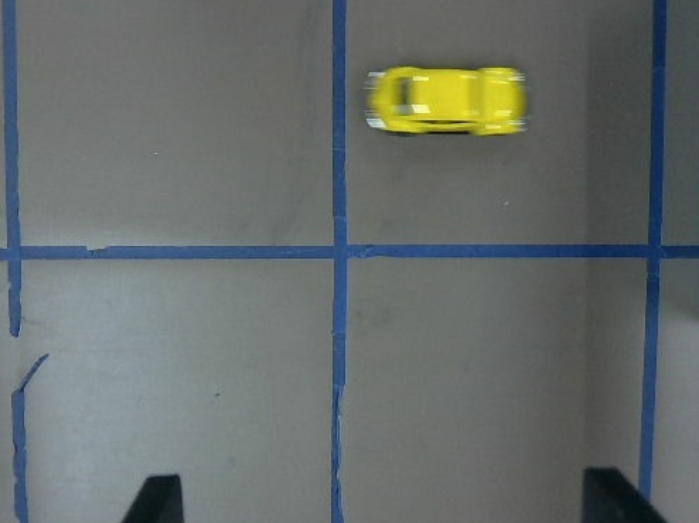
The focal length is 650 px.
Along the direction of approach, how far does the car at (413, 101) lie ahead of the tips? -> About 32.1 cm.
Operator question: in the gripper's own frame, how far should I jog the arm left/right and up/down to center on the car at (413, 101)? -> 4.7 cm right, 13.5 cm up.
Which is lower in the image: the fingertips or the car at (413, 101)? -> The fingertips.
